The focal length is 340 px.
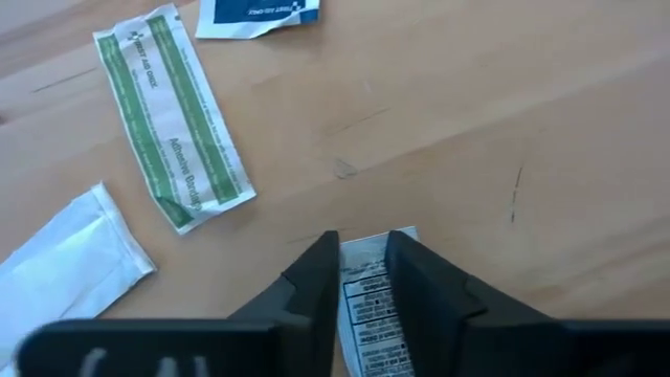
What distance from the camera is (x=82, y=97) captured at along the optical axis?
0.416 feet

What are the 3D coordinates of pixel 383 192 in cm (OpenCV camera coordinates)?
(1.5, 0.0, 11.0)

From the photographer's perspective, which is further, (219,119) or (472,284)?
(219,119)

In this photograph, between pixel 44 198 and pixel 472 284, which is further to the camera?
pixel 44 198

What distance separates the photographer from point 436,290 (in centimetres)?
6.8

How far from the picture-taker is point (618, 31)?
107 millimetres

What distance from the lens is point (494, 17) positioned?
112 mm

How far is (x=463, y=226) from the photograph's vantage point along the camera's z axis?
106mm

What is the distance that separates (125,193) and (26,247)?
0.04m

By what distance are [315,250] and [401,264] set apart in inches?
0.89

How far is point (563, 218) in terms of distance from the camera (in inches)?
4.05

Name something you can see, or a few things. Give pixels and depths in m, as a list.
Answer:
- green-striped strip (172, 115): 0.121 m
- white-grey sachet (369, 304): 0.107 m
- wooden table (450, 115): 0.110 m

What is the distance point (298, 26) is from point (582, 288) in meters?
0.12

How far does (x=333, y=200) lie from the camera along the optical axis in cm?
11.2

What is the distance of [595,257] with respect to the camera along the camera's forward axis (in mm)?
100

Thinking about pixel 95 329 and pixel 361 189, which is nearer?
pixel 95 329

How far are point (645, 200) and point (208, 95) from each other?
0.474 feet

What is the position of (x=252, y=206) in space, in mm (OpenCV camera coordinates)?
(-29, 5, 115)
